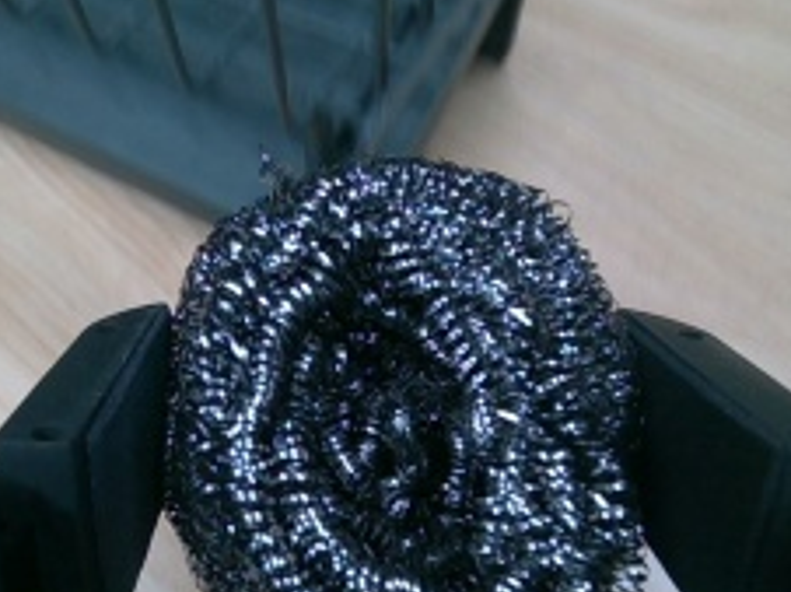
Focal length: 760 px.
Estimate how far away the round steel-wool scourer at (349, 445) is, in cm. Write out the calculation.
True span ~ 5.3 cm
Opposite edges: (170, 452), (632, 434)
Apparent span = sqrt((632 - 170)**2 + (452 - 434)**2) = 462 px
Distance from the camera = focal length * true span / apparent span = 760 * 5.3 / 462 = 8.7 cm
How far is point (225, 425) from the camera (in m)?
0.084
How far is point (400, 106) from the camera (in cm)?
18.9
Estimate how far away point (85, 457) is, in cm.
7.0
